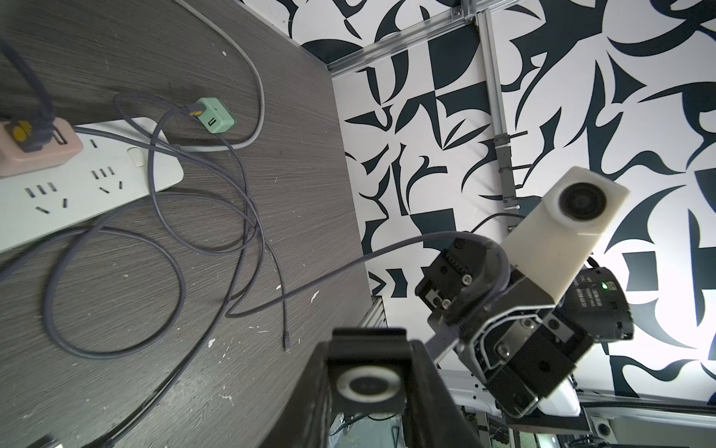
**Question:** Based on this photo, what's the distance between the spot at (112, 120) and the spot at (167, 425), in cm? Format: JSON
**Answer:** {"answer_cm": 31.2}

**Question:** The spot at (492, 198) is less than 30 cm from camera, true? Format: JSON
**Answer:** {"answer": false}

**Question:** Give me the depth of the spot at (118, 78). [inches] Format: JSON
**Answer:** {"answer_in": 11.1}

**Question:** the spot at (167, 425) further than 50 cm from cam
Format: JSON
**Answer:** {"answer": false}

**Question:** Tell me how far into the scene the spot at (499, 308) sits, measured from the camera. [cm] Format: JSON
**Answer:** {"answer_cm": 12.0}

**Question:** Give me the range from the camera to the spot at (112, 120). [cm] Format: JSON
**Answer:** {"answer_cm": 24.8}

